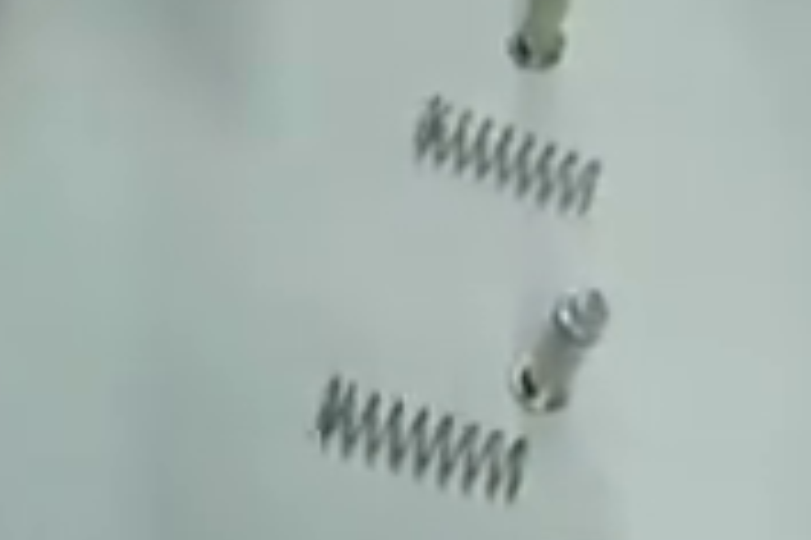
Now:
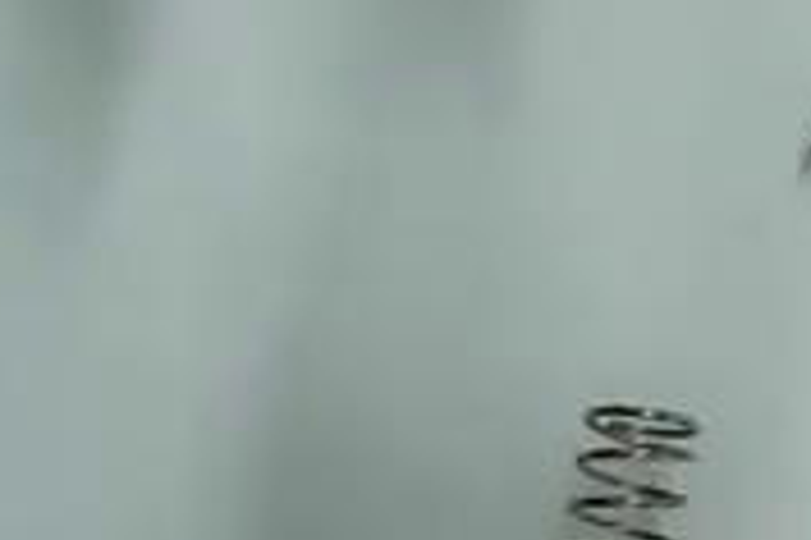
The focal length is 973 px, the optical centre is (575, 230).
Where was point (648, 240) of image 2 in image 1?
[324, 215]
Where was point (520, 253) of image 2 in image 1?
[249, 234]
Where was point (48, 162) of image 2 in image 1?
out of view
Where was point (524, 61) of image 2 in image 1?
[239, 122]
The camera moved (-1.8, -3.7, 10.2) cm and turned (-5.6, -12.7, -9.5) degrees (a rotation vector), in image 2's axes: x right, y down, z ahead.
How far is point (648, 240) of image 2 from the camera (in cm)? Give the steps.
In image 1: (324, 215)
Lens distortion: small
With the camera's turn undone = (324, 215) rotated by (5.6, 12.7, 9.5) degrees = (557, 99)
Parallax in y = 99 - 240 = -141 px
Pixels from centre = 99 - 230 = -131 px
Depth = (focal length × move down - pixels from centre × move ahead) / parallax = (973 × (-3.7) - (-131) × 10.2) / (-141) = (-3600.1 - (-1336.2)) / (-141) = -2263.9 / (-141) = 16.1 cm
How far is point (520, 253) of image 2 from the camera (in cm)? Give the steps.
In image 1: (249, 234)
Lens distortion: too large to triangulate
Depth by eye ≈ 15.9 cm
